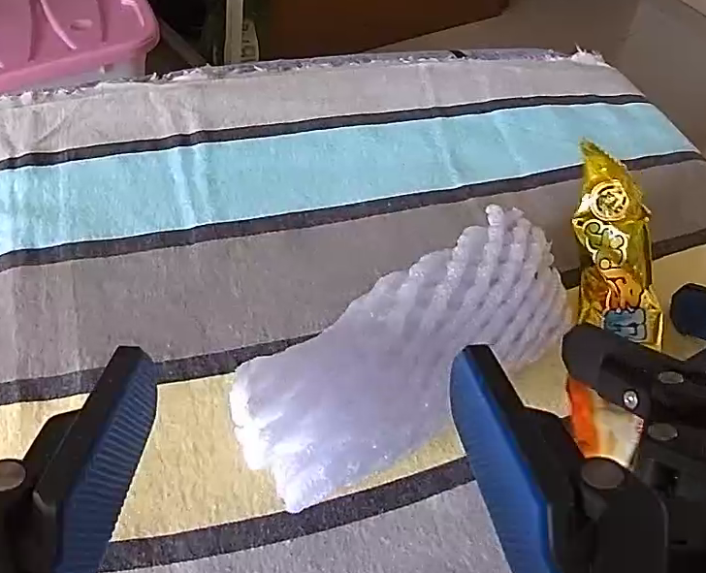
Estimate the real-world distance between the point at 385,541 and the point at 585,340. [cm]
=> 8.1
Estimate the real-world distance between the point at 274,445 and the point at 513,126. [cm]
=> 19.8
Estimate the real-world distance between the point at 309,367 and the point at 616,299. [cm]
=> 11.3
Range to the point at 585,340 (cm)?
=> 16.9
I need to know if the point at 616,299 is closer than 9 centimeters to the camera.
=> No.
